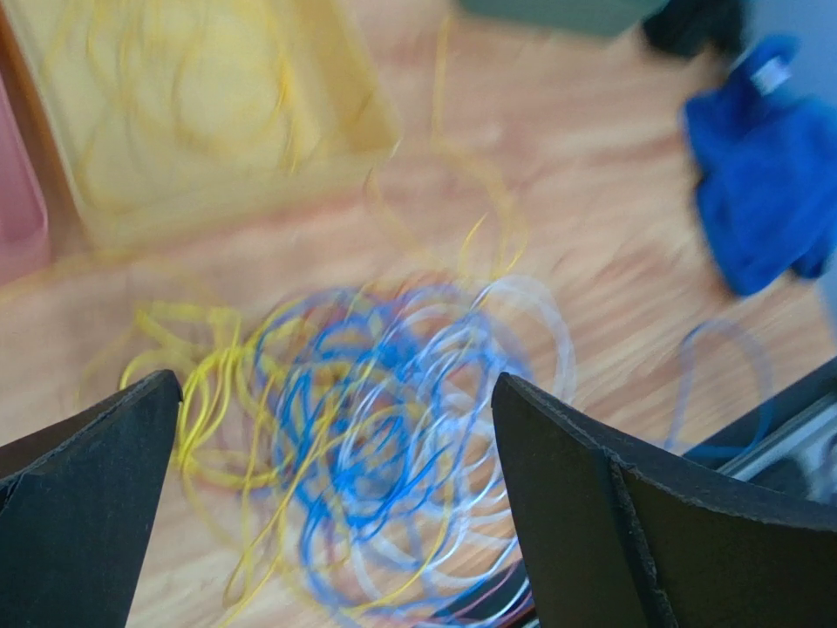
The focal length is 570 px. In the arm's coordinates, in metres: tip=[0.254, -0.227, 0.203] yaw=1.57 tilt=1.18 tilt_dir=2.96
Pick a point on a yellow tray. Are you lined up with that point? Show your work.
Yellow tray: at (219, 112)
Spot straight below the gripper: (206, 432)
Offset right in the image ~ -0.007 m, after correcting for the viewing angle (in raw pixels, the point is right of the landing spot)
Offset up in the image ~ 0.195 m
Image right, in the arm's axes = (cos(yaw), sin(yaw)) = (cos(1.57), sin(1.57)) = (0.001, 1.000)
Image up, in the arm's axes = (-sin(yaw), cos(yaw)) = (-1.000, 0.001)
Move = offset right * image right + offset up * image up = -0.007 * (0.001, 1.000) + 0.195 * (-1.000, 0.001) = (-0.195, -0.007) m
New position = tip + move = (0.254, -0.227) + (-0.195, -0.007) = (0.059, -0.234) m
Distance to move = sqrt((-0.195)**2 + (-0.007)**2) = 0.195 m
Lined up (within 0.02 m)? 0.195 >= 0.02, so no
